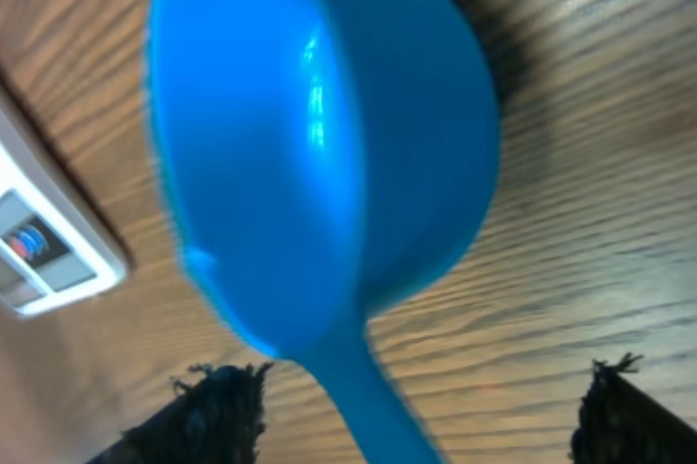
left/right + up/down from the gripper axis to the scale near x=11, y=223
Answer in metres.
0.208 metres left, 0.043 metres down
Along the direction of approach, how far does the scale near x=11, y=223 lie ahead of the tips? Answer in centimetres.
approx. 15.5 centimetres
